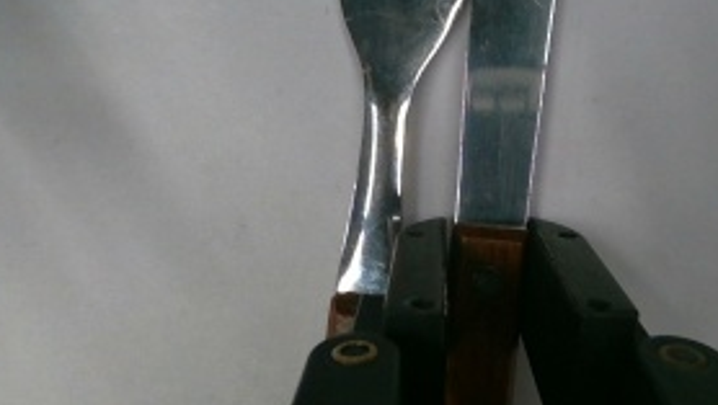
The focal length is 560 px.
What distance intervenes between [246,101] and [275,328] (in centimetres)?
4.4

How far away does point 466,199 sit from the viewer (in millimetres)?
87

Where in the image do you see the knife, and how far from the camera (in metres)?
(507, 68), 0.090 metres

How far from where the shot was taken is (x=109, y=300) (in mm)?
117

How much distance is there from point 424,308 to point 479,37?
0.044 meters

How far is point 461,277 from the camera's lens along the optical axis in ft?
0.289

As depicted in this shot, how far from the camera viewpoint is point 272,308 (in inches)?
4.43

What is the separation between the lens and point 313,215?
0.358ft

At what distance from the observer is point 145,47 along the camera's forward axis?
110 mm

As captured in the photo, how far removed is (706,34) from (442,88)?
4.8 cm

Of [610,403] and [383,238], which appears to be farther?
[383,238]

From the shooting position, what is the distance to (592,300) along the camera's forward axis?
6.8 cm

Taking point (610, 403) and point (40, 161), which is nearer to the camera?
point (610, 403)

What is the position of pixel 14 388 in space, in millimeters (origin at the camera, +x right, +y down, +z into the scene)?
(-70, 38, 123)

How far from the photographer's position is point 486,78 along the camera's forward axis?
90 mm

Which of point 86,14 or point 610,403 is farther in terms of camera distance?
point 86,14

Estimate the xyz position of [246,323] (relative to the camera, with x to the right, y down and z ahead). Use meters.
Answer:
(-0.022, 0.024, 0.114)

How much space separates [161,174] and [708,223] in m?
0.104
